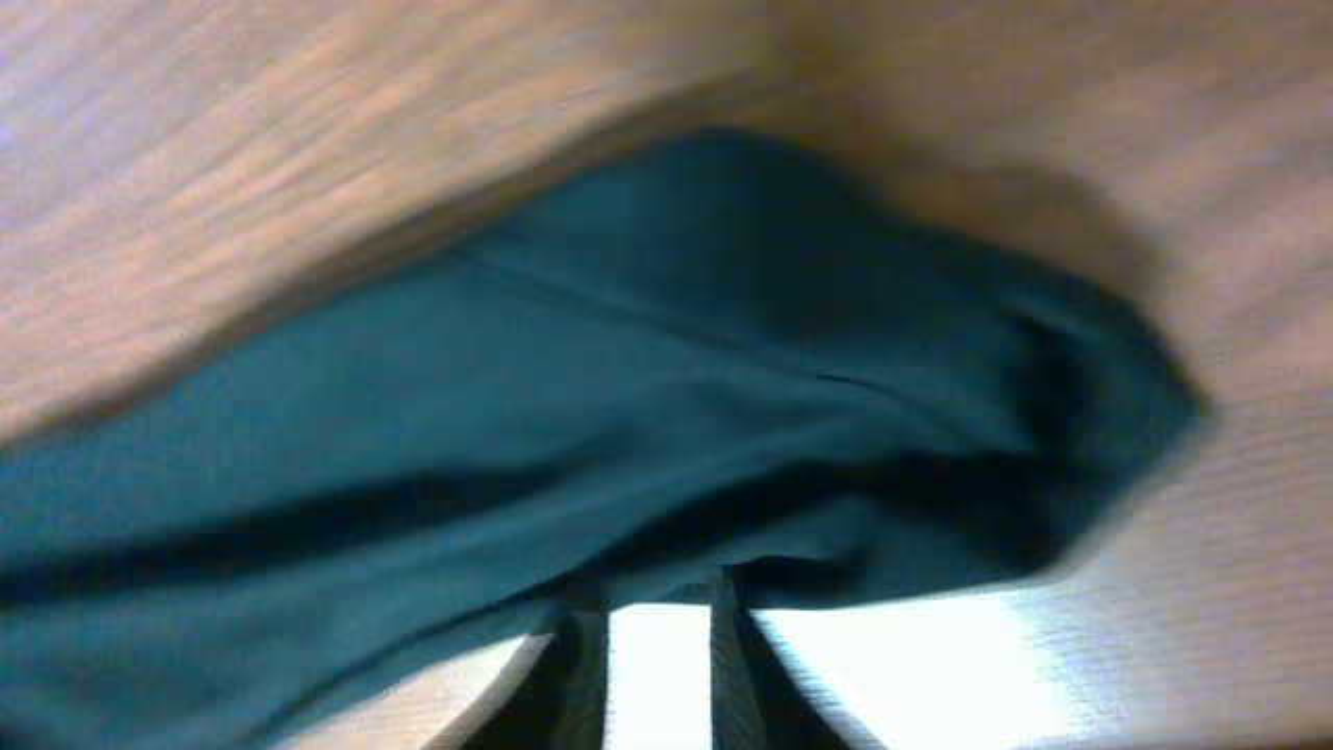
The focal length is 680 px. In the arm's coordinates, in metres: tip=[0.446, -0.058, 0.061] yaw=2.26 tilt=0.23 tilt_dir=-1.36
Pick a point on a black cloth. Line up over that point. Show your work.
Black cloth: pixel (715, 373)
Going straight down, the gripper lands at: (717, 439)
Offset right in the picture: about -0.001 m
Offset up in the picture: about 0.016 m
Picture right, in the arm's axes = (cos(yaw), sin(yaw)) = (cos(2.26), sin(2.26)) = (-0.636, 0.772)
Picture up, in the arm's axes = (-sin(yaw), cos(yaw)) = (-0.772, -0.636)
Move = offset right * picture right + offset up * picture up = -0.001 * (-0.636, 0.772) + 0.016 * (-0.772, -0.636) = (-0.012, -0.011) m
New position = tip + move = (0.446, -0.058) + (-0.012, -0.011) = (0.434, -0.069) m
Length of the move = sqrt((-0.012)^2 + (-0.011)^2) = 0.016 m
Lined up before the move (within 0.02 m)? 0.016 < 0.02, so yes
